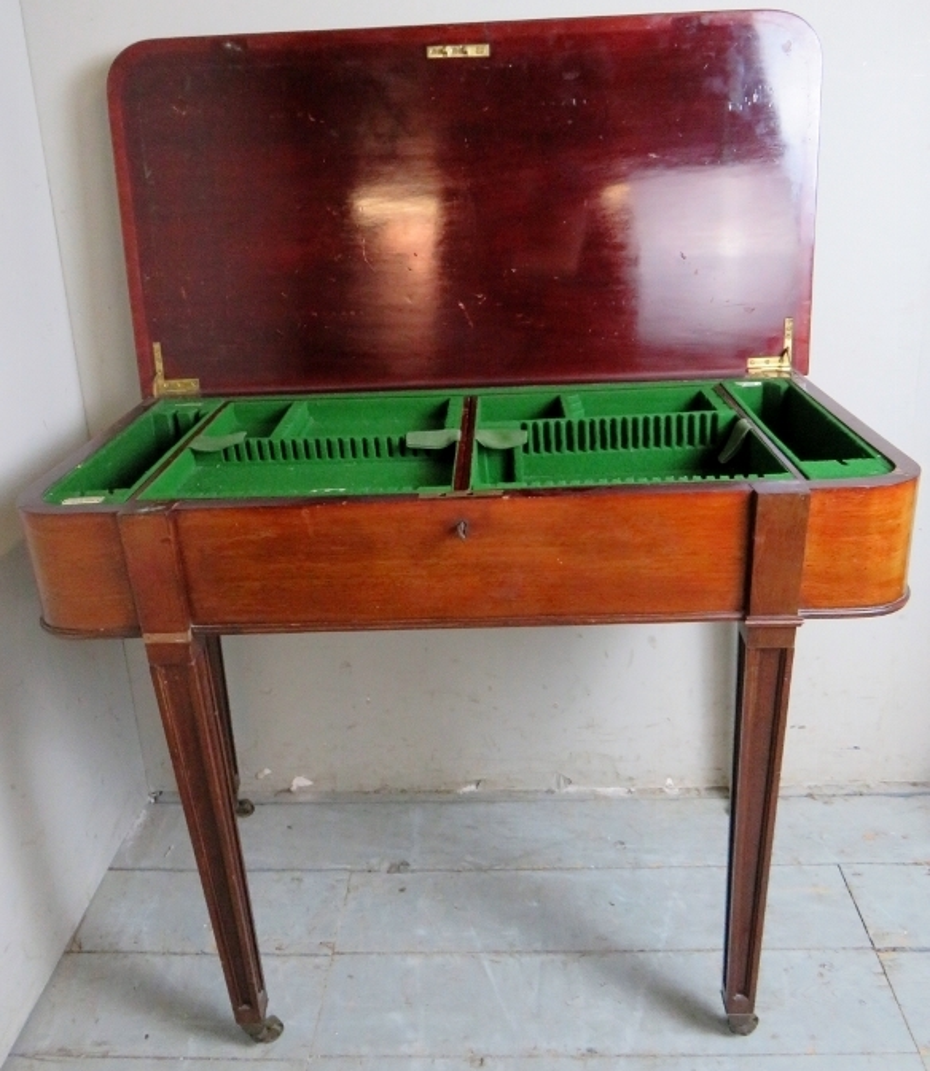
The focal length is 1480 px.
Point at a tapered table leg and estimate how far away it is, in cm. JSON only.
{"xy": [761, 734], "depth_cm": 176.2}
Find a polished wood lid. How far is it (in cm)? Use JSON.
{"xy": [468, 202], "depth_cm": 202.4}
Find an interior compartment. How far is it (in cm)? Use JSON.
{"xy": [319, 447], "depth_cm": 192.2}
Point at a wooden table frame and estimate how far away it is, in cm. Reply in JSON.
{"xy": [473, 583], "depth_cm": 167.5}
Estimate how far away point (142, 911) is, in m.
2.186
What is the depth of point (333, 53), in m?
1.970
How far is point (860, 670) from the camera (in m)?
2.321
